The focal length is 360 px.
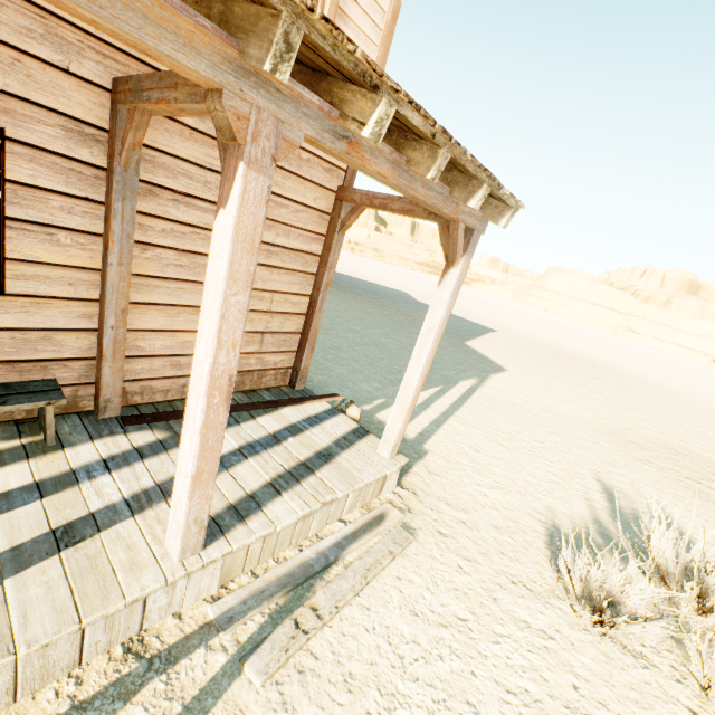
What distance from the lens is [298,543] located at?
3221mm

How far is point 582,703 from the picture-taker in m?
2.62

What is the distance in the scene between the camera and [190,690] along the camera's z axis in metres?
2.05

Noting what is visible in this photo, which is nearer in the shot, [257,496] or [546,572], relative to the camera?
[257,496]

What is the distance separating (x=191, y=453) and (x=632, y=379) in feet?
81.7

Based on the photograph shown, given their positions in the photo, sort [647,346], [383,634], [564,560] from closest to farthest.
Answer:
1. [383,634]
2. [564,560]
3. [647,346]

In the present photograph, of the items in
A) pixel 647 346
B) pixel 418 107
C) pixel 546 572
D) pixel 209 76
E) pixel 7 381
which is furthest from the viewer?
pixel 647 346

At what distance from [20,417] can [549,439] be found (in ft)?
27.2

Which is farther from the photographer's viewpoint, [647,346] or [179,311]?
[647,346]

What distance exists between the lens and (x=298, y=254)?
4473 millimetres

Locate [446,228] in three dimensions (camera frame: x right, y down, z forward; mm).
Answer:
(900, -1308, 3623)

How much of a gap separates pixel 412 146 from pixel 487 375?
32.3ft

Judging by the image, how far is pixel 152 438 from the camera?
10.9ft

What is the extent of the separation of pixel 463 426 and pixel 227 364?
574 cm

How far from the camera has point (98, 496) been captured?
257cm

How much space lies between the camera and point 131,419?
136 inches

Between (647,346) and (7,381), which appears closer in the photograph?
(7,381)

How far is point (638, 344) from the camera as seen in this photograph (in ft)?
210

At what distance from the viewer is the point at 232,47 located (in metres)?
1.41

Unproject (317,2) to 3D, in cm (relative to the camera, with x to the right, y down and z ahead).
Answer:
(-39, -352, 355)

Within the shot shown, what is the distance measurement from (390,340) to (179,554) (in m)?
10.2

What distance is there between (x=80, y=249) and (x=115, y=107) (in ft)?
3.61

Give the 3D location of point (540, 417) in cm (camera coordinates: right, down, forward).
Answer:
(448, 147, 877)
